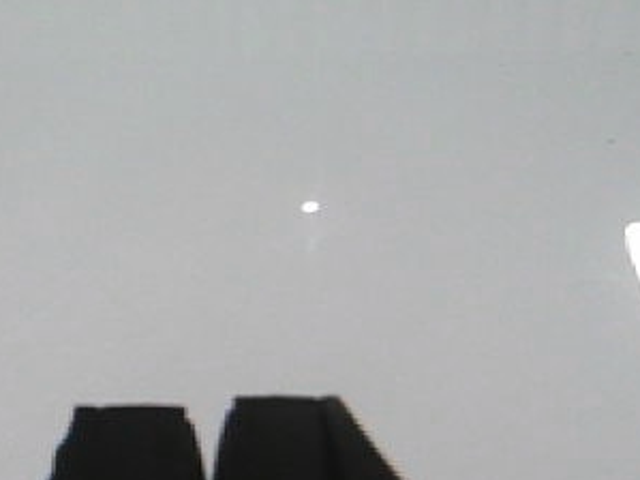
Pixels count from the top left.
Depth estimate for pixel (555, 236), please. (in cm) Around 44.7cm.
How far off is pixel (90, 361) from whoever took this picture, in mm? Around 380mm.
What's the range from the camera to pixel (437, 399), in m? Around 0.372m.
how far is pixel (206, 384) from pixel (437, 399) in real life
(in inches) Around 3.1in.
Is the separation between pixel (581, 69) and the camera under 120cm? Yes.
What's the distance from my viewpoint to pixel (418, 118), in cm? Around 51.9cm.
